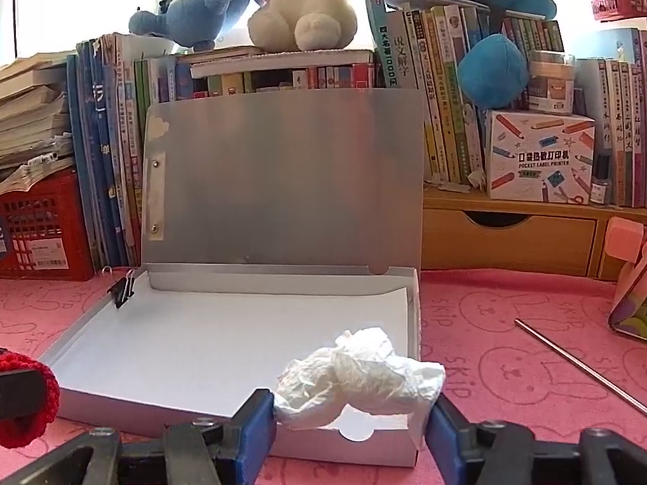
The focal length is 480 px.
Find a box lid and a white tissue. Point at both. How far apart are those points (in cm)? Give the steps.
Box lid: pixel (299, 177), depth ≈ 48.5 cm
White tissue: pixel (362, 375), depth ≈ 13.4 cm
Difference in the image plane ≈ 15.1 cm
Depth difference = 48.5 - 13.4 = 35.1 cm
Straight-line distance = √(difference in the image plane² + depth difference²) = √(15.1² + 35.1²) = 38.2 cm
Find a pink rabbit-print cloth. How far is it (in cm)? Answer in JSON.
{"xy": [500, 372], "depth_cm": 37.1}
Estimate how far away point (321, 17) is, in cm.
46.5
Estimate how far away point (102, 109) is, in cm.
47.1
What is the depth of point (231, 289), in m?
0.49
